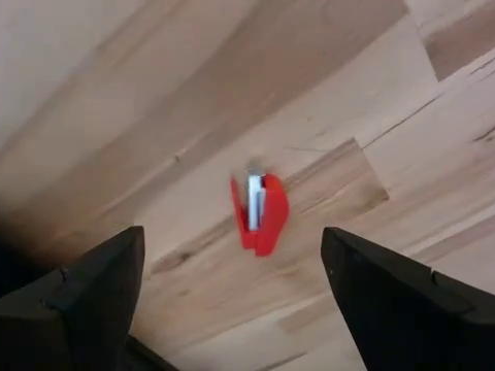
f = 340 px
### Is the gripper's aim off the red staple remover at pixel 264,212 by no more than 50 millimetres? Yes or no?
yes

### Would a 30 millimetres advance of the TCP along its approach vector fall short of the red staple remover at pixel 264,212? Yes or no?
yes

